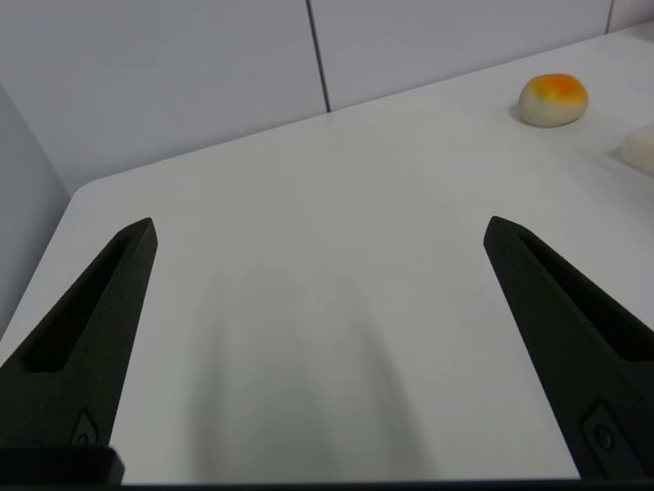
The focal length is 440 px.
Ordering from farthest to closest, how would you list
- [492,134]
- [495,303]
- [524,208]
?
[492,134] → [524,208] → [495,303]

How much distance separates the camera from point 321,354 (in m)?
0.296

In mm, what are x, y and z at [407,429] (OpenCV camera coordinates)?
(44, 102, 245)

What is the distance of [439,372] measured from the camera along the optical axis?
27.0cm

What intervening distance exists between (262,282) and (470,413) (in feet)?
0.612

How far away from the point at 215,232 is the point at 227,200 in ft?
0.188

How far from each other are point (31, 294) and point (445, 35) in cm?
57.7

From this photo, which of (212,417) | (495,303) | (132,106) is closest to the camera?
(212,417)

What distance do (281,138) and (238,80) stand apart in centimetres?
9.0

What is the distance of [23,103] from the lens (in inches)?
19.62

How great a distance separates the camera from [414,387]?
265 millimetres

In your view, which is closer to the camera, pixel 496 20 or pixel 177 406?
pixel 177 406

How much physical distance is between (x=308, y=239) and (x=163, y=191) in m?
0.229

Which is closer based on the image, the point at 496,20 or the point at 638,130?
the point at 638,130

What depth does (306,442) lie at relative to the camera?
24.9 centimetres

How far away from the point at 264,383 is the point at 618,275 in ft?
0.804

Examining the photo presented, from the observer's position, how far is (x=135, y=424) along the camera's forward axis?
0.275m

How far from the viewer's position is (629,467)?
7.5 centimetres

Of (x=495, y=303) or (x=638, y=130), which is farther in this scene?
(x=638, y=130)

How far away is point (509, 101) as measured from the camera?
1.764 feet

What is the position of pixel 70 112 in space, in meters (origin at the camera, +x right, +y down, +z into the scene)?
(-0.318, -0.164, 0.520)

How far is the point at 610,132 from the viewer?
0.443 metres

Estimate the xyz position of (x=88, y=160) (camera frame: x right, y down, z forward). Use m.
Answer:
(-0.320, -0.114, 0.566)
